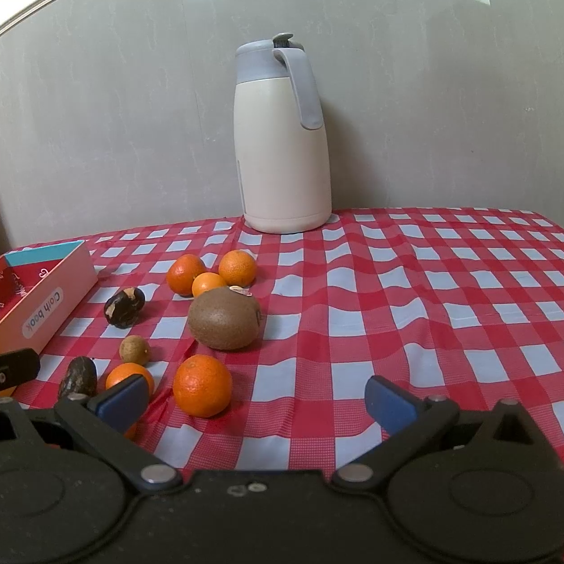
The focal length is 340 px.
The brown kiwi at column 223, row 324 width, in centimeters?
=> I'd put it at 6 centimetres.
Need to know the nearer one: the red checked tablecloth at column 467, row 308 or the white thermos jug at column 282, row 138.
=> The red checked tablecloth is nearer the lens.
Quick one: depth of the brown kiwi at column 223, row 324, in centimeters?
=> Maybe 24 centimetres.
